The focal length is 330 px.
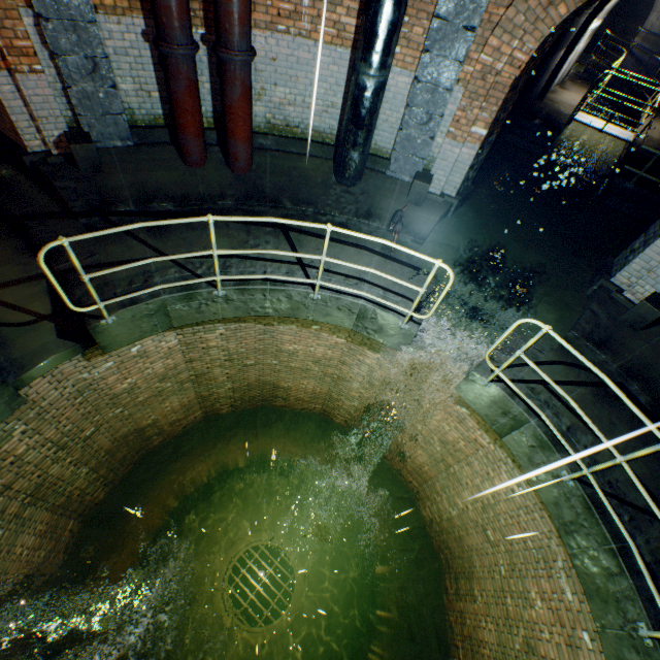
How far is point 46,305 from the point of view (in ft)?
14.8

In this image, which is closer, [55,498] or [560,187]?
[55,498]

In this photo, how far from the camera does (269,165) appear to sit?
256 inches

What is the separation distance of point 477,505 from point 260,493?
9.48m

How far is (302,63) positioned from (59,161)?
4.37 m

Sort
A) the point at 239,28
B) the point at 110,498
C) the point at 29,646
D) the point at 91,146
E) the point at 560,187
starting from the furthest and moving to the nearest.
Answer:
the point at 560,187
the point at 110,498
the point at 29,646
the point at 91,146
the point at 239,28

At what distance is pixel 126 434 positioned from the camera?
22.4 ft

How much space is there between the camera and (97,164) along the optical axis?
17.8ft

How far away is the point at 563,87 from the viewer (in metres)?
12.9

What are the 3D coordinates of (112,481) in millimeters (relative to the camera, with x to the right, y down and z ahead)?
(-4759, 3312, 7234)

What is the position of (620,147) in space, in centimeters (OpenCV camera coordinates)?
(1084, -680, 1233)

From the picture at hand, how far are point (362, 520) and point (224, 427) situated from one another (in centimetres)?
675

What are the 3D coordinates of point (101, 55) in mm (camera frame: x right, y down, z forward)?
(-3318, -3992, 4793)

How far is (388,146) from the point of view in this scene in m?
6.55

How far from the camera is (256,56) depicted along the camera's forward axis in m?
5.14

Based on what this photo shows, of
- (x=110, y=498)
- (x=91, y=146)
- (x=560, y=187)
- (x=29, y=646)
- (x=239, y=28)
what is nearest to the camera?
(x=239, y=28)

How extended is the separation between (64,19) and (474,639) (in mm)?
11681

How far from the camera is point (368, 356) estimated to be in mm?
6488

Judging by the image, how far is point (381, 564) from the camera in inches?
443

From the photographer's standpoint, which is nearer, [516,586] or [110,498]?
[516,586]

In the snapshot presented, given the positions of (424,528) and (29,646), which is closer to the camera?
(29,646)

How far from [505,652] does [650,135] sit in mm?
14942

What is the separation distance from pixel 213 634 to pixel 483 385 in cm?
1237
